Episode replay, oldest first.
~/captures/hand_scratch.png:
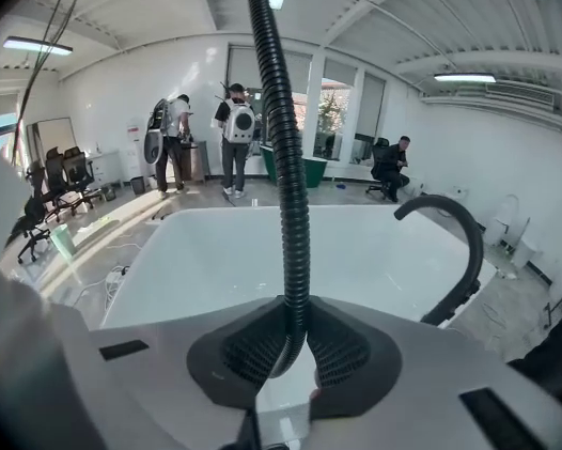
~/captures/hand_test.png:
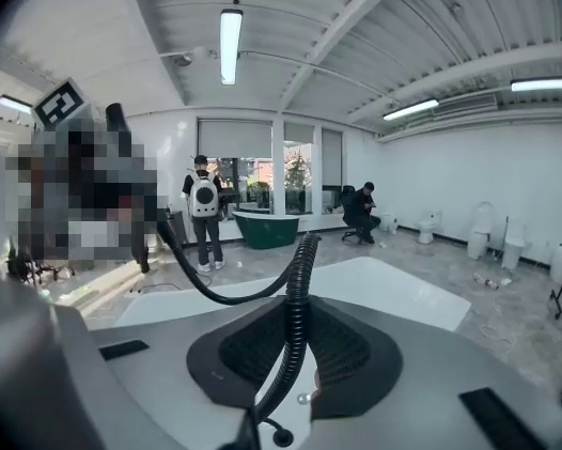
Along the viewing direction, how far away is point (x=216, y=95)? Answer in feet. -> about 8.0 ft
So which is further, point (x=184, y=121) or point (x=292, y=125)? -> point (x=292, y=125)
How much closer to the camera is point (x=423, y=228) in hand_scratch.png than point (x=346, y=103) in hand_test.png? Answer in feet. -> 6.3 ft
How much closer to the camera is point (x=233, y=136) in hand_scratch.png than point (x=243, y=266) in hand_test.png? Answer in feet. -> 1.7 ft
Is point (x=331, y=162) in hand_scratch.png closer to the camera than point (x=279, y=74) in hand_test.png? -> no
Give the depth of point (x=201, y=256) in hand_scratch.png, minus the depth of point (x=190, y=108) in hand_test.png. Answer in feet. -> -6.2 ft
